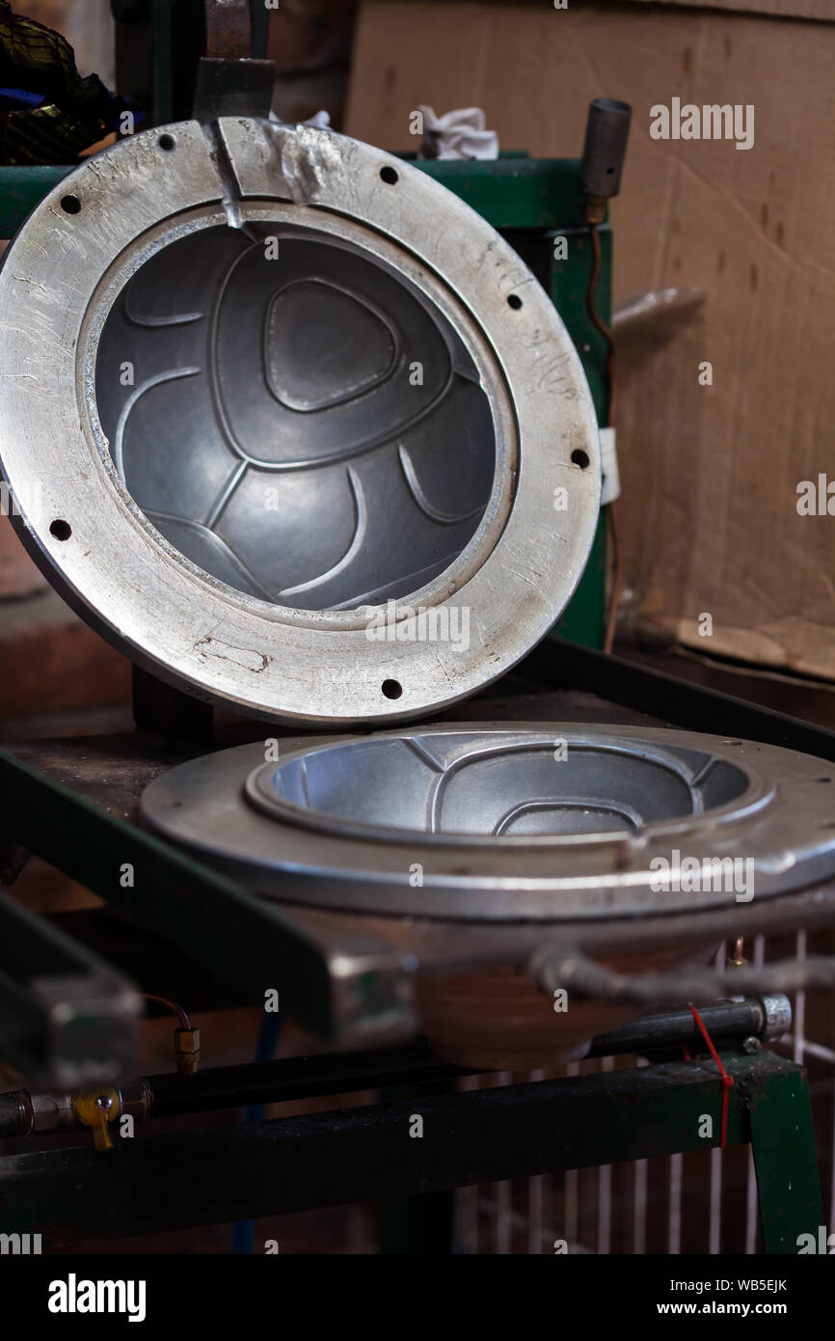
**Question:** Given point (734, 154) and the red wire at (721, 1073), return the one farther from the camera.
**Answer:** It would be point (734, 154).

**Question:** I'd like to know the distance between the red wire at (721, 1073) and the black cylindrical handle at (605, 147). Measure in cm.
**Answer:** That's roughly 56.0 centimeters.

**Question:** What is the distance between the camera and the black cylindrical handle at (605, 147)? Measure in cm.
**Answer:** It's 151.4 centimeters away.

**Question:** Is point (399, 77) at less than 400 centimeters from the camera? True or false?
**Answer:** True

